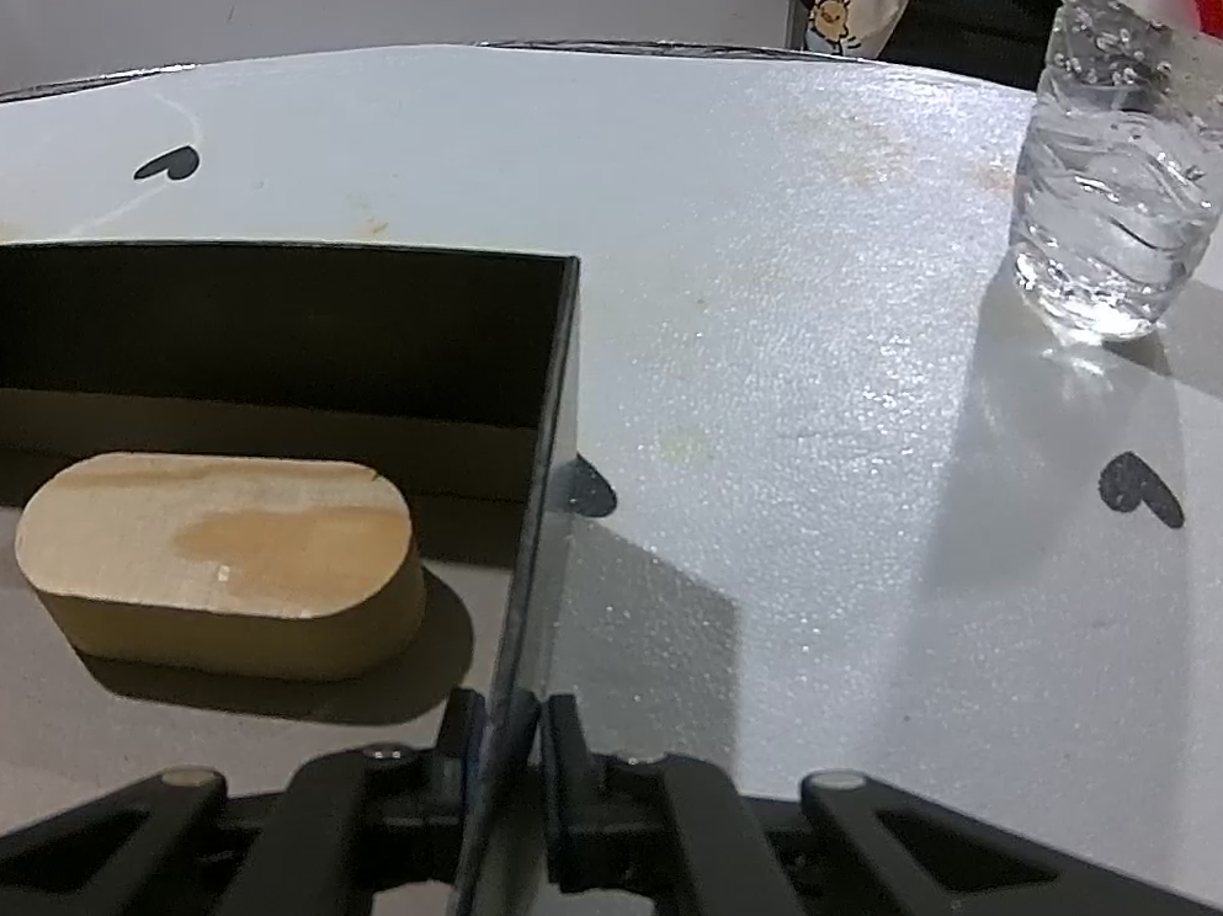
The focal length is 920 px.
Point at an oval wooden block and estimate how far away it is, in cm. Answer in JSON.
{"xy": [222, 564], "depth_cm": 16.3}
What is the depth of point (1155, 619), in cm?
17.4
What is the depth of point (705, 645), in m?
0.178
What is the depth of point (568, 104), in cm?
33.1
